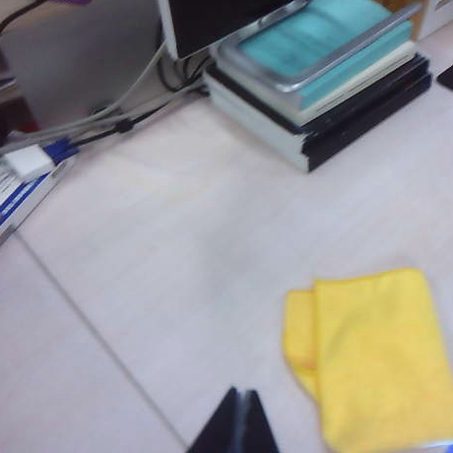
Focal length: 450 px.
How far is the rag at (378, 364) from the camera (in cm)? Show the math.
Real size ≈ 14.4 cm
Opposite edges: (303, 386), (445, 346)
Size in pixels = √((445 − 303)² + (386 − 346)²) = 148 px
Distance from the camera = focal length × real size / size in pixels = 450 × 14.4 / 148 = 43.8 cm
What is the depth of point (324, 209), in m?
0.58
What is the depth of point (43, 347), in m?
0.45
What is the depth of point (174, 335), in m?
0.46
